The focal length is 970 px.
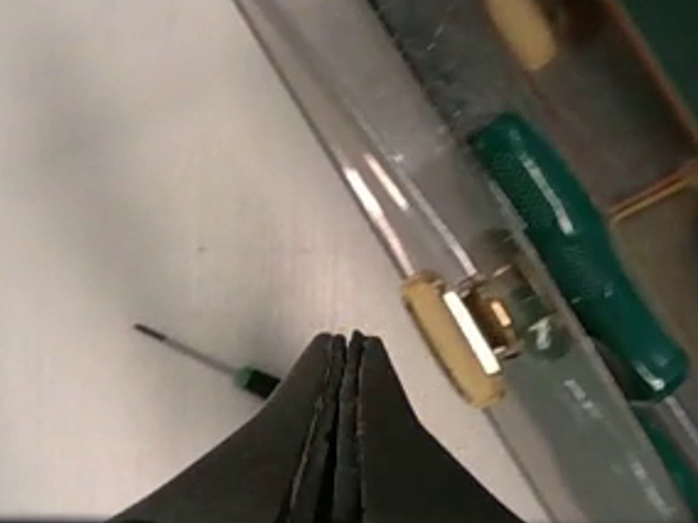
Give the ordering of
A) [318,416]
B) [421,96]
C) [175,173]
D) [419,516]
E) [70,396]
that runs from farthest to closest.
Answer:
[175,173] > [70,396] > [421,96] > [318,416] > [419,516]

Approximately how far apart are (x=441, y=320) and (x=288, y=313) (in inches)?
7.67

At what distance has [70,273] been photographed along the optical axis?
1.354 feet

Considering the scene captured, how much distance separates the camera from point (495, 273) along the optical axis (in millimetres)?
245

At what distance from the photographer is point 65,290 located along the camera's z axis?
1.346 ft

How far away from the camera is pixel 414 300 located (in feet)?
0.823

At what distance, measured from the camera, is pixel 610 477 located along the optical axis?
0.761 ft

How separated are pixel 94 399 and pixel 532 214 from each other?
215 mm

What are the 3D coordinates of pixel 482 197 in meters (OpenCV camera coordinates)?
(0.034, -0.016, 0.246)

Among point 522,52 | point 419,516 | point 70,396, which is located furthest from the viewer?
point 70,396

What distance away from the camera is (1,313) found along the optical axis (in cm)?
40.1

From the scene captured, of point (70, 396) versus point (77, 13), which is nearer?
point (70, 396)

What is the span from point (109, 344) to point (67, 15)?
152 mm

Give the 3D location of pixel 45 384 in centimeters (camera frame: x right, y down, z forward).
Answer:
(-12.4, 5.0, 39.9)

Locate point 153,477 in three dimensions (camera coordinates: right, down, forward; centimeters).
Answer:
(-8.1, 8.9, 40.3)

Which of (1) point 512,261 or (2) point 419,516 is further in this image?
(1) point 512,261

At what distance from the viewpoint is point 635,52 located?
0.339 metres

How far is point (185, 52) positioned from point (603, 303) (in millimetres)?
255

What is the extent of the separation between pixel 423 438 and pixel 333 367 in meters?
0.029

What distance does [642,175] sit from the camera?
0.364 meters

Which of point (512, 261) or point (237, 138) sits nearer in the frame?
point (512, 261)

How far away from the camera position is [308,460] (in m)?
0.095

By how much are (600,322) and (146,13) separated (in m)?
0.275
